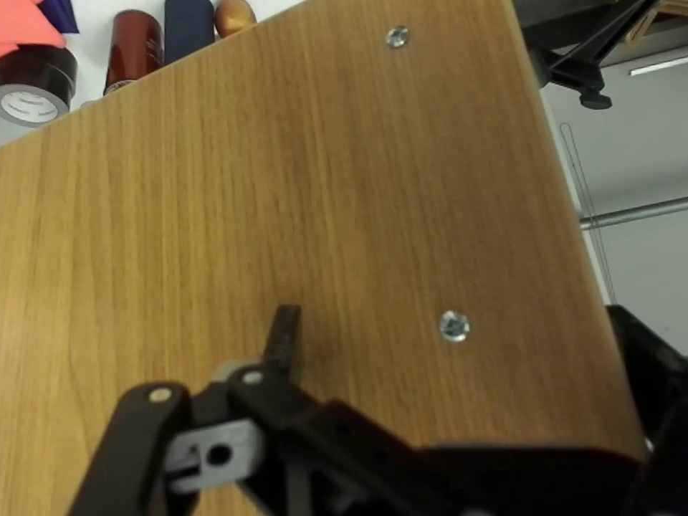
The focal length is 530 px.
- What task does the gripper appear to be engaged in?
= Handling a wooden panel
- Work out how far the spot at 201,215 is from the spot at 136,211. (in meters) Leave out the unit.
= 0.031
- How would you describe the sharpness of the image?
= Slightly soft or blurry
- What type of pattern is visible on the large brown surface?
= Wood grain
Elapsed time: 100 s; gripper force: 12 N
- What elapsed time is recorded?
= The recorded elapsed time is 100 s.
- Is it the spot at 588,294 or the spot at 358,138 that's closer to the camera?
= spot at 588,294
